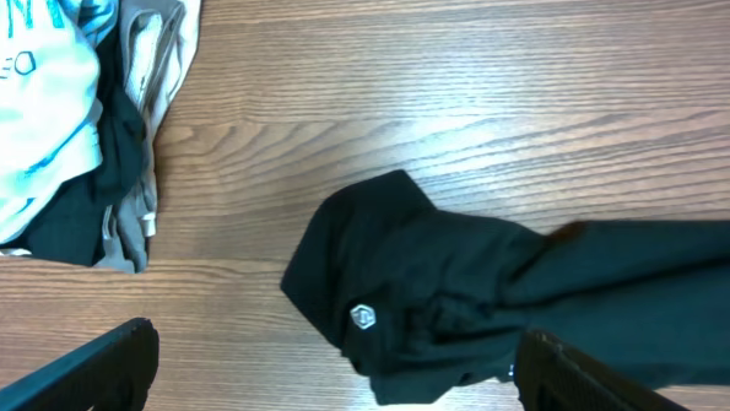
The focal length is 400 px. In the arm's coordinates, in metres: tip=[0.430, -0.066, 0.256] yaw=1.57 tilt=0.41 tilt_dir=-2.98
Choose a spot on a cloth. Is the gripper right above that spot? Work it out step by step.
Cloth: at (20, 118)
Spot straight below the gripper: (358, 226)
Gap right in the picture: about -0.199 m
Gap up in the picture: about 0.073 m
Picture right, in the arm's axes = (cos(yaw), sin(yaw)) = (cos(1.57), sin(1.57)) = (0.001, 1.000)
Picture up, in the arm's axes = (-sin(yaw), cos(yaw)) = (-1.000, 0.001)
Move = gap right * picture right + gap up * picture up = -0.199 * (0.001, 1.000) + 0.073 * (-1.000, 0.001) = (-0.073, -0.199) m
New position = tip + move = (0.430, -0.066) + (-0.073, -0.199) = (0.357, -0.265) m
Distance to move = sqrt((-0.073)^2 + (-0.199)^2) = 0.212 m
Lined up (within 0.02 m)? 0.212 >= 0.02, so no
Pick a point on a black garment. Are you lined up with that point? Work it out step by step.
Black garment: at (461, 279)
Spot straight below the gripper: (358, 226)
Gap right in the picture: about 0.086 m
Gap up in the picture: about -0.041 m
Picture right, in the arm's axes = (cos(yaw), sin(yaw)) = (cos(1.57), sin(1.57)) = (0.001, 1.000)
Picture up, in the arm's axes = (-sin(yaw), cos(yaw)) = (-1.000, 0.001)
Move = gap right * picture right + gap up * picture up = 0.086 * (0.001, 1.000) + (-0.041) * (-1.000, 0.001) = (0.041, 0.086) m
New position = tip + move = (0.430, -0.066) + (0.041, 0.086) = (0.471, 0.020) m
Distance to move = sqrt(0.041^2 + 0.086^2) = 0.095 m
Lined up (within 0.02 m)? 0.095 >= 0.02, so no
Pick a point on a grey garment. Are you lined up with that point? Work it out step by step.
Grey garment: at (150, 10)
Spot straight below the gripper: (358, 226)
Gap right in the picture: about -0.154 m
Gap up in the picture: about 0.162 m
Picture right, in the arm's axes = (cos(yaw), sin(yaw)) = (cos(1.57), sin(1.57)) = (0.001, 1.000)
Picture up, in the arm's axes = (-sin(yaw), cos(yaw)) = (-1.000, 0.001)
Move = gap right * picture right + gap up * picture up = -0.154 * (0.001, 1.000) + 0.162 * (-1.000, 0.001) = (-0.162, -0.154) m
New position = tip + move = (0.430, -0.066) + (-0.162, -0.154) = (0.268, -0.220) m
Distance to move = sqrt((-0.162)^2 + (-0.154)^2) = 0.224 m
Lined up (within 0.02 m)? 0.224 >= 0.02, so no
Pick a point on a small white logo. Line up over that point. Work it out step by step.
Small white logo: at (363, 314)
Spot straight below the gripper: (358, 226)
Gap right in the picture: about 0.006 m
Gap up in the picture: about -0.074 m
Picture right, in the arm's axes = (cos(yaw), sin(yaw)) = (cos(1.57), sin(1.57)) = (0.001, 1.000)
Picture up, in the arm's axes = (-sin(yaw), cos(yaw)) = (-1.000, 0.001)
Move = gap right * picture right + gap up * picture up = 0.006 * (0.001, 1.000) + (-0.074) * (-1.000, 0.001) = (0.074, 0.006) m
New position = tip + move = (0.430, -0.066) + (0.074, 0.006) = (0.504, -0.060) m
Distance to move = sqrt(0.074^2 + 0.006^2) = 0.074 m
Lined up before moving (within 0.02 m)? 0.074 >= 0.02, so no
